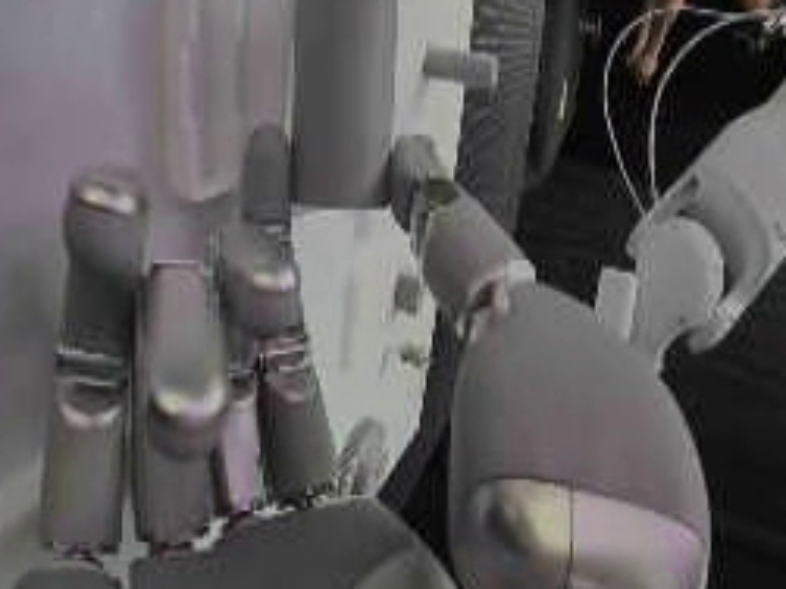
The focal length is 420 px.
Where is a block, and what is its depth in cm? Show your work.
Pixel: (342, 83)
Edge pixels: (296, 86), (393, 89)
Size in the image = √((393 - 296)² + (89 - 86)²) = 97 px
Actual size ≈ 3.1 cm
Depth = focal length · actual size / size in the image = 420 · 3.1 / 97 = 13.4 cm
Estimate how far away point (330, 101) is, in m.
0.127
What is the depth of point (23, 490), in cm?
9.3
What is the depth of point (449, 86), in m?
0.281
